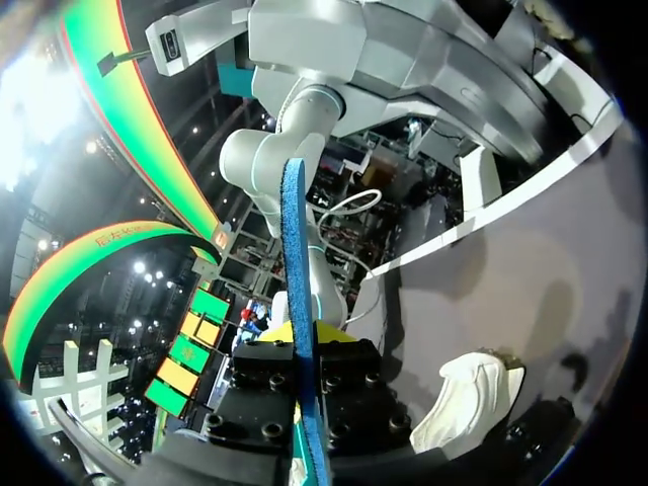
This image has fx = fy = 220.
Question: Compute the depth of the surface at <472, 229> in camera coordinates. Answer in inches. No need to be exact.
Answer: Looks like 15 in.

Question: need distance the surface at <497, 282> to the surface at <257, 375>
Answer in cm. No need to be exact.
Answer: Around 38 cm, point to point.

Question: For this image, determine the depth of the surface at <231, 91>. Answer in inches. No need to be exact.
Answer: Depth: 81 in.

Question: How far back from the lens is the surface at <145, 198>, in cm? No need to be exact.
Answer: Maybe 371 cm.

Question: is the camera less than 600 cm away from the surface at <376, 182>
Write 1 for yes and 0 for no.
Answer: 1

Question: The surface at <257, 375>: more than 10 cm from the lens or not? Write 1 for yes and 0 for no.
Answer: 0

